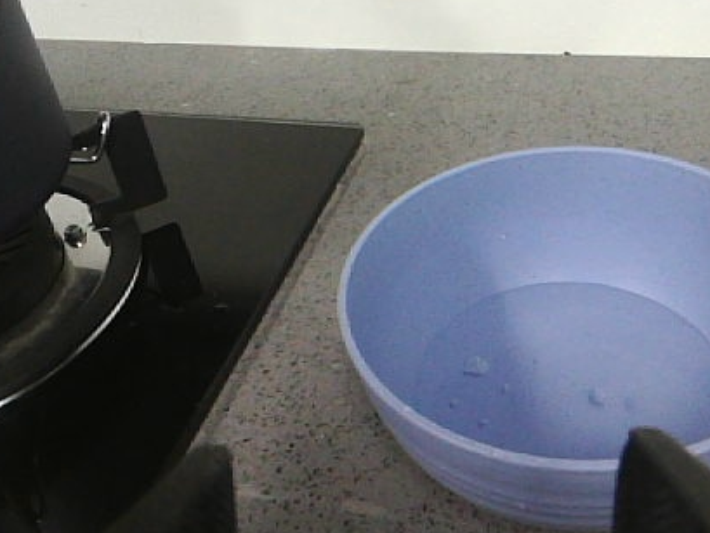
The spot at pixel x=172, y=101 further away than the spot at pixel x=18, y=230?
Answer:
yes
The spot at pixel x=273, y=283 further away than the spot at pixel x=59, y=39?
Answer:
no
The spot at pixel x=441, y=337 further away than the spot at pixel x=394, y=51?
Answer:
no
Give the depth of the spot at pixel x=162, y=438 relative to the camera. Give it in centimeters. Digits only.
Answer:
32.4
